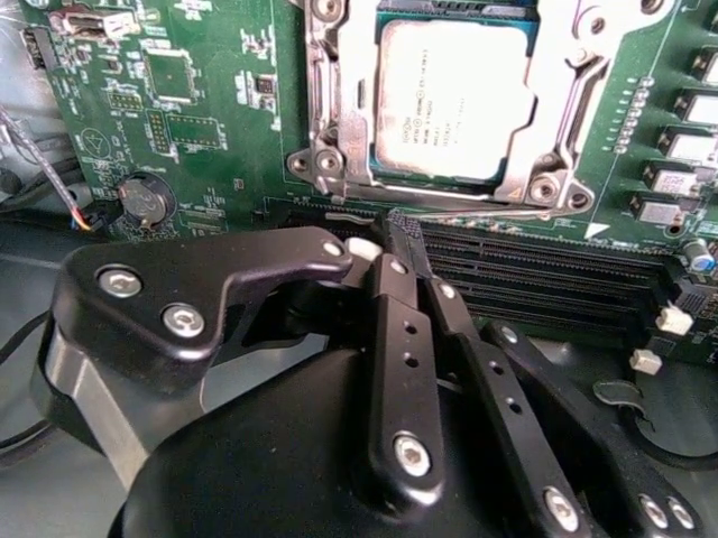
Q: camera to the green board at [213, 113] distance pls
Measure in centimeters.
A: 15.3 cm.
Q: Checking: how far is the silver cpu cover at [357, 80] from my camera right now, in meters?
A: 0.129 m.
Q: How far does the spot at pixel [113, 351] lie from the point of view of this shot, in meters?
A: 0.070 m.
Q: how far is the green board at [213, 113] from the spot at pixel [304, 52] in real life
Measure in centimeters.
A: 4.1 cm.
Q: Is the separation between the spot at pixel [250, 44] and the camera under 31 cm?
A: Yep.
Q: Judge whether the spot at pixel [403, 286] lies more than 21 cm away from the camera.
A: Nope.
